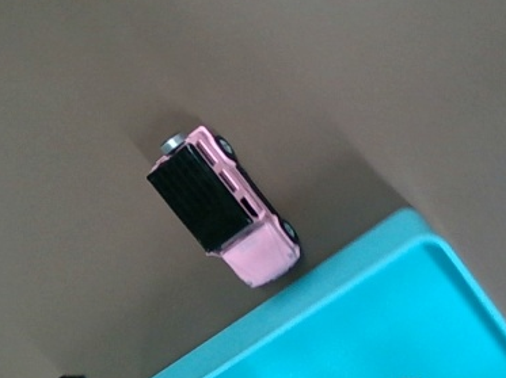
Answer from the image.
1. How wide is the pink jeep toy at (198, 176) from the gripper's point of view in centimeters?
5.5 cm
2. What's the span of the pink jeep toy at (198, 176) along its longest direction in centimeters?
13.1 cm
